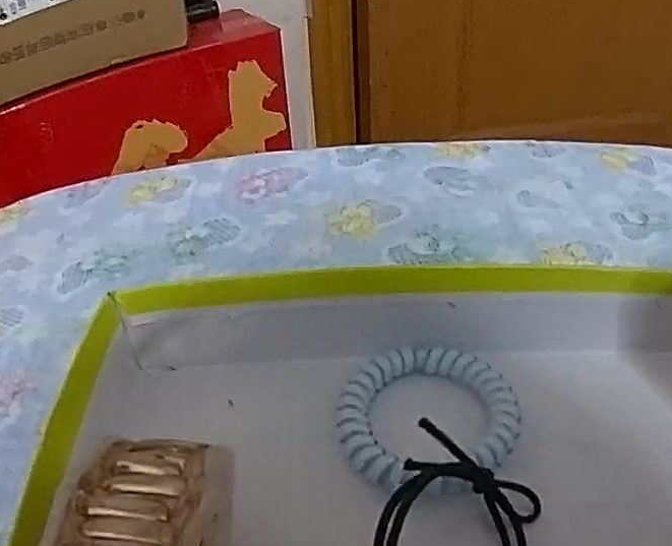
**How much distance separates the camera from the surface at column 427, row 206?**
28.2 cm

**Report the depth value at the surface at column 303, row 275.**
19.2 cm

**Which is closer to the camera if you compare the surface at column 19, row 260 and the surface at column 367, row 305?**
the surface at column 367, row 305

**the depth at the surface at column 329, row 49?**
87.0 cm

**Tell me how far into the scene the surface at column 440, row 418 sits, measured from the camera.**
17.8 cm

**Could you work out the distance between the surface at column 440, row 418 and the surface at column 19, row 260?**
21.8 cm

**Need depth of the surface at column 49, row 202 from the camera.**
32.5 cm

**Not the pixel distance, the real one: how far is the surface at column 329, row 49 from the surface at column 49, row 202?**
63.1 cm

